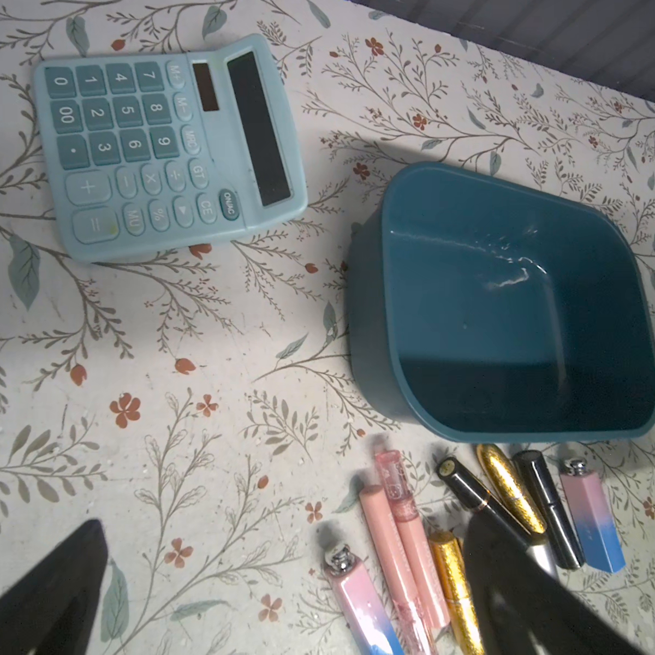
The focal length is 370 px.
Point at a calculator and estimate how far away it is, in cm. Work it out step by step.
Pixel: (171, 148)
Edge pixels: (47, 166), (293, 122)
Size in pixels = sqrt((293 - 47)^2 + (166 - 122)^2) = 250 px
Real size: about 14.6 cm
Distance = focal length * real size / size in pixels = 370 * 14.6 / 250 = 21.6 cm
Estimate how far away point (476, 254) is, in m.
0.320
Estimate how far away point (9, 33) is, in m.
0.226
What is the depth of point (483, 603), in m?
0.085
